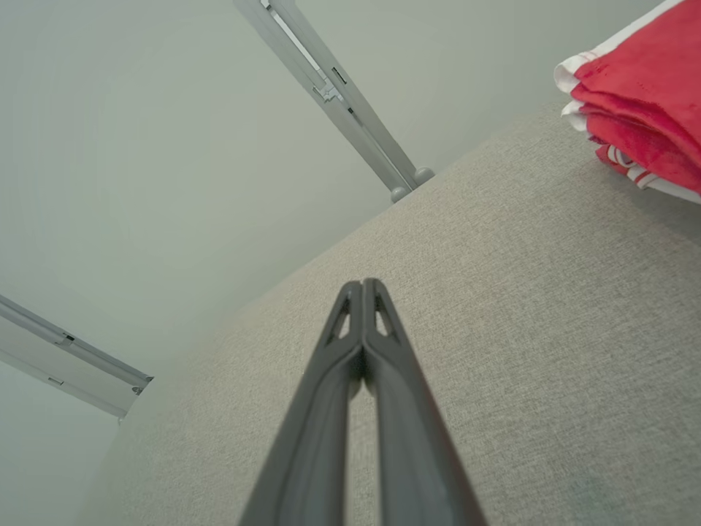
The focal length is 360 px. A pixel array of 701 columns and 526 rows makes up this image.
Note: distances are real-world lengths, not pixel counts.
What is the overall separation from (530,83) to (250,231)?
63.0 cm

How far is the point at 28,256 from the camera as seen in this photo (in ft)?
2.769

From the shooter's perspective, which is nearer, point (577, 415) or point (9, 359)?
point (577, 415)

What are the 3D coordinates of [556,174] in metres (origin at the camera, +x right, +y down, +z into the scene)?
(0.157, -0.067, 0.271)

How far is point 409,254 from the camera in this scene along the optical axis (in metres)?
0.326

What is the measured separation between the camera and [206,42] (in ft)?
2.000

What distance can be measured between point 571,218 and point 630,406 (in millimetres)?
124

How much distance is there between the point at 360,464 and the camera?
222 millimetres

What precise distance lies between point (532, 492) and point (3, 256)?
3.789 feet

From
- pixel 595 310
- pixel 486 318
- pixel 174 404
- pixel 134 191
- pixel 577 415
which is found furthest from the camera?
pixel 134 191

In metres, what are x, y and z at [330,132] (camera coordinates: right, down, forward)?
(-0.038, -0.251, 0.695)

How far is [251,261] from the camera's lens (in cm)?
85.8

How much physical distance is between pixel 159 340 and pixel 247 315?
64.8 centimetres

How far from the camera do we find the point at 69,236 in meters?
0.816

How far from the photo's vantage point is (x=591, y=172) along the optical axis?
24.8 cm

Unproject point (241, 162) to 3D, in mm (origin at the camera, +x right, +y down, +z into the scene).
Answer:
(-220, -202, 726)

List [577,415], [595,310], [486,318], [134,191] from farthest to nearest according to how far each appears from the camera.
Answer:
1. [134,191]
2. [486,318]
3. [595,310]
4. [577,415]

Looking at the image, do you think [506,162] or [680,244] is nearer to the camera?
[680,244]

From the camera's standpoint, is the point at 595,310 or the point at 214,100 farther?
the point at 214,100

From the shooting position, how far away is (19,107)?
658 mm

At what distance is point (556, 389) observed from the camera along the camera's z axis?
176 millimetres

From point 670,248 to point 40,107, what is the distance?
93.9cm
